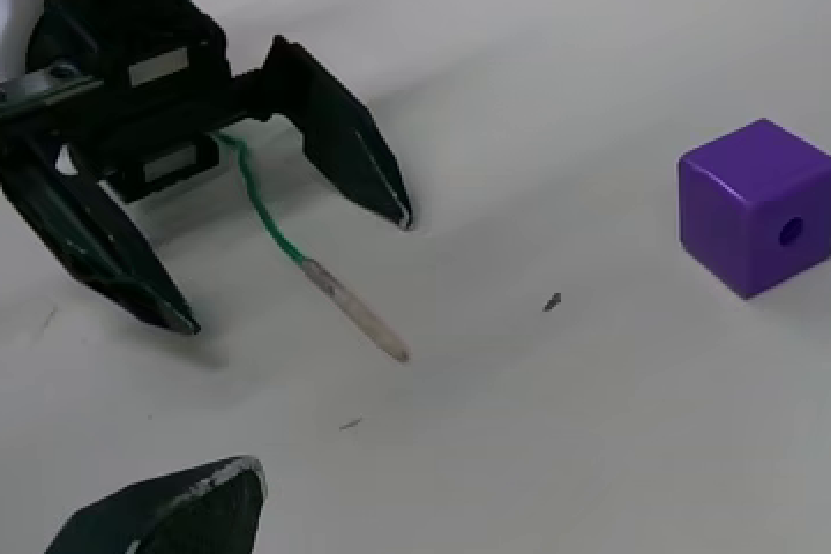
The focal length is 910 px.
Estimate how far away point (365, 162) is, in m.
0.270
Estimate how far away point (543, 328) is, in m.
0.231
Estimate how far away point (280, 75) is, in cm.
28.8
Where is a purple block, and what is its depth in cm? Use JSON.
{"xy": [760, 192], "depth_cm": 20.4}
